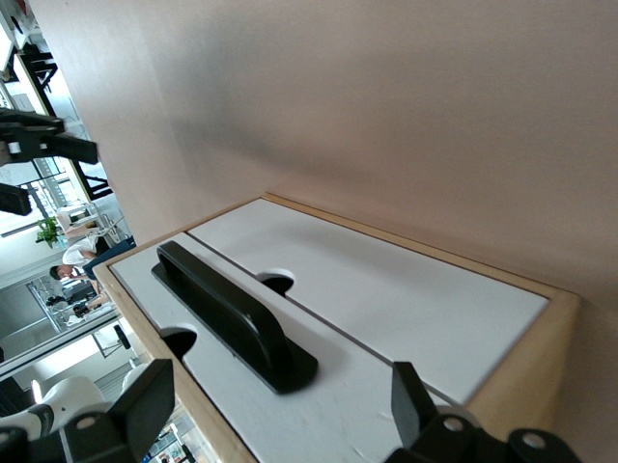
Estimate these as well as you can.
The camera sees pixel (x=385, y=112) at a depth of 27.2 cm.
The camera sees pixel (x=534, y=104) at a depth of 19.6 cm.
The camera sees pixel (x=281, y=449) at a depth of 16.6 cm.
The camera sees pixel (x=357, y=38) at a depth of 26.3 cm.
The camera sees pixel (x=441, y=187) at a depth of 26.3 cm.
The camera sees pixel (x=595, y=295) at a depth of 21.4 cm.
